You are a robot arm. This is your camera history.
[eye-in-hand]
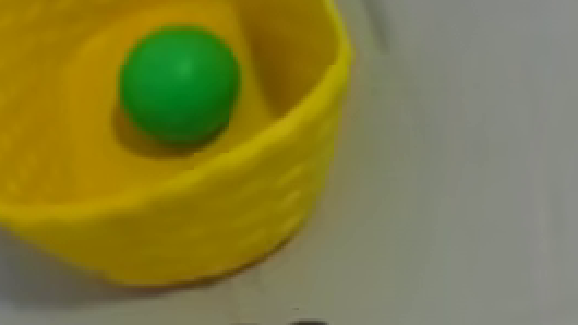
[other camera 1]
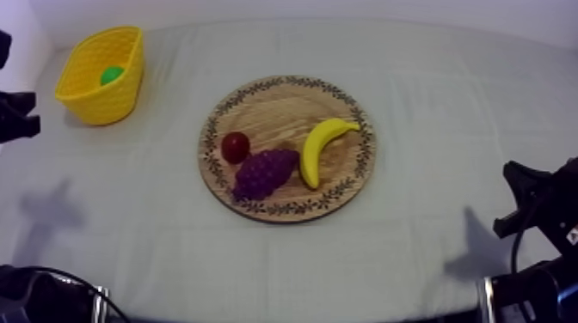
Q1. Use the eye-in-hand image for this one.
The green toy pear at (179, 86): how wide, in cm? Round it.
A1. 6 cm

